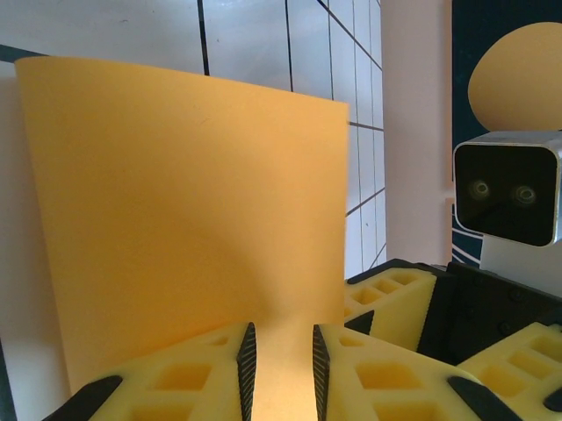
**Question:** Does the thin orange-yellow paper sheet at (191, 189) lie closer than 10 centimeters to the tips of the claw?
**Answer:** yep

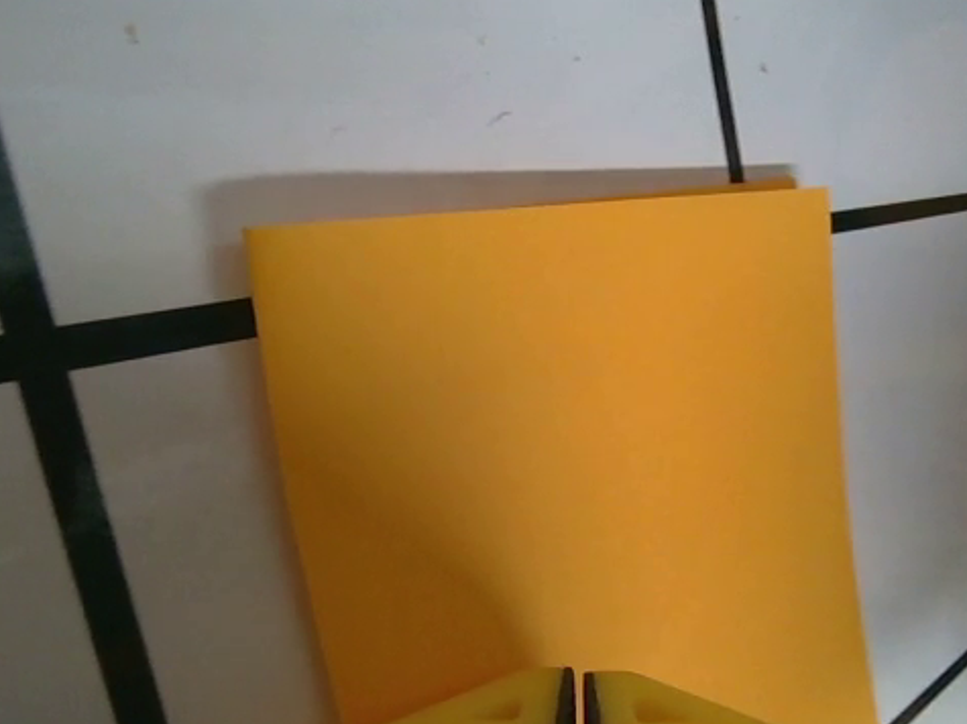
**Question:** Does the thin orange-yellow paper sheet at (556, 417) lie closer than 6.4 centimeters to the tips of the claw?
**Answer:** yep

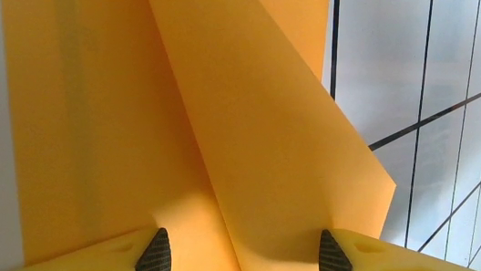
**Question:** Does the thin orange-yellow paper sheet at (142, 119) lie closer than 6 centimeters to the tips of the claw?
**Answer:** yep

